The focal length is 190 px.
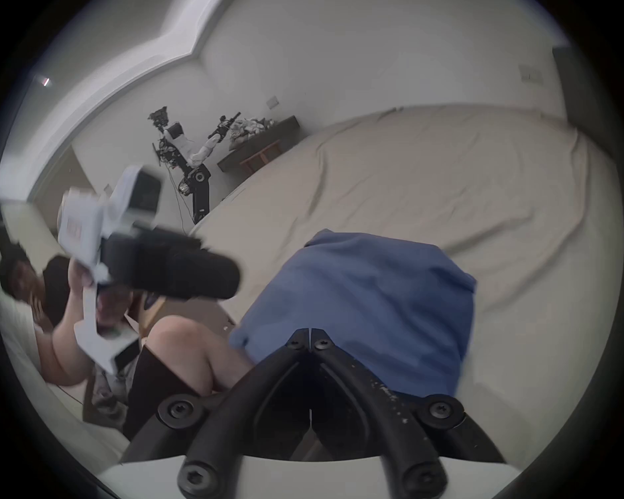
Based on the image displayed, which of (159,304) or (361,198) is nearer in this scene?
(361,198)

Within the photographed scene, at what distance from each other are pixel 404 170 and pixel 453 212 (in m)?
0.190

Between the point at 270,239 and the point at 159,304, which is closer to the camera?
the point at 270,239

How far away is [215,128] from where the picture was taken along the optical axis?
6.152 feet

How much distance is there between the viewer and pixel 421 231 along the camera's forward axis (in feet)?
0.761

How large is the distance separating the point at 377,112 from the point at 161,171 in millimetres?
1989

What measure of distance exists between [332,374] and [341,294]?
0.445 feet

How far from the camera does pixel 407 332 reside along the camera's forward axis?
14.3cm

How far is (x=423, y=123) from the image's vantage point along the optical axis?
1.848 ft

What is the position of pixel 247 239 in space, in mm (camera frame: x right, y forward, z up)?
(-170, 474, 27)

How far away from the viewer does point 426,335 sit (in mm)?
132

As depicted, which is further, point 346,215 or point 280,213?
point 280,213

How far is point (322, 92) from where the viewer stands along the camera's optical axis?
3.943 feet

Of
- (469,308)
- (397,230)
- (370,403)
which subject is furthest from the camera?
(397,230)

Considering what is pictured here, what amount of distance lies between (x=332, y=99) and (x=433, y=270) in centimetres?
164.4

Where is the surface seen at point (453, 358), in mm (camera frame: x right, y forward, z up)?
(115, 107, -89)

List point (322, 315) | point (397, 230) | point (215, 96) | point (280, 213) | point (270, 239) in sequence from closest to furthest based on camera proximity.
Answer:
point (322, 315)
point (397, 230)
point (270, 239)
point (280, 213)
point (215, 96)

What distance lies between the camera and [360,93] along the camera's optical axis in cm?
105.5

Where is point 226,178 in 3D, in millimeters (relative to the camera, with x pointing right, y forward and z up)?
(-1087, 2143, 901)

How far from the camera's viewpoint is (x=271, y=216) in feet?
1.650

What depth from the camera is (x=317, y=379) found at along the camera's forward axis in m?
0.078

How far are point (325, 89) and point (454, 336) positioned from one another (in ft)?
5.674

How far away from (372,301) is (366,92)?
1.504 meters
